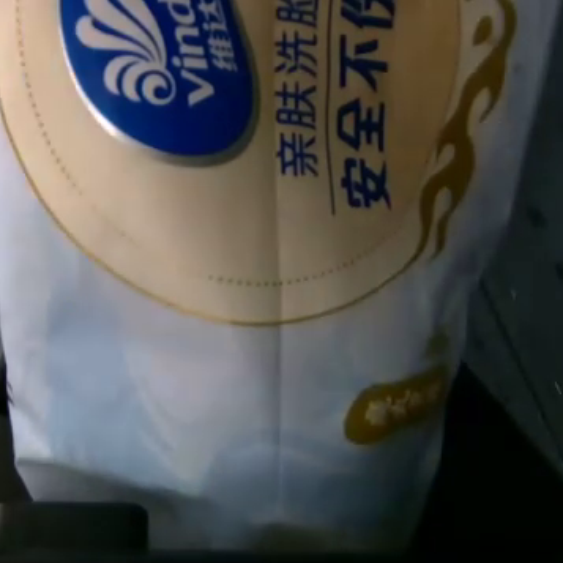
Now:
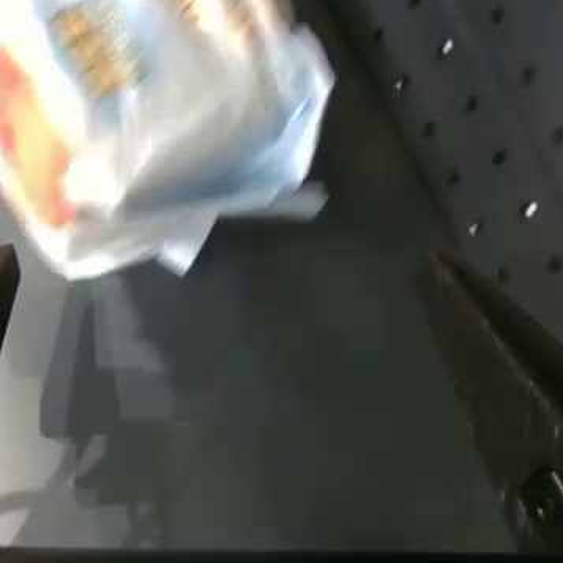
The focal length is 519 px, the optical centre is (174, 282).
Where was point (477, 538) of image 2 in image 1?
out of view
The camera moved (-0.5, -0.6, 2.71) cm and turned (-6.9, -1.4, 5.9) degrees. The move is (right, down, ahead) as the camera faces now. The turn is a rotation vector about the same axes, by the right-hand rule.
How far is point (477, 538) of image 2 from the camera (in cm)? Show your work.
Same point in image 1: out of view, so can't triangulate
Depth ≈ 22.9 cm
